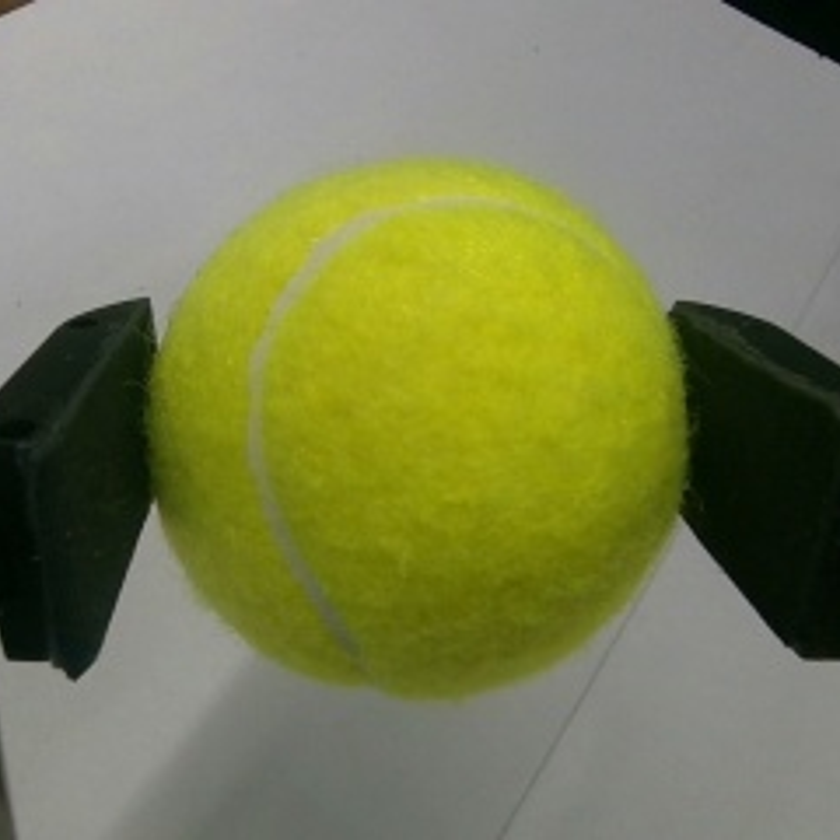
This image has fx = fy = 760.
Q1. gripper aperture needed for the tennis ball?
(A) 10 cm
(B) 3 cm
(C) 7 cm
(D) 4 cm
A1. C

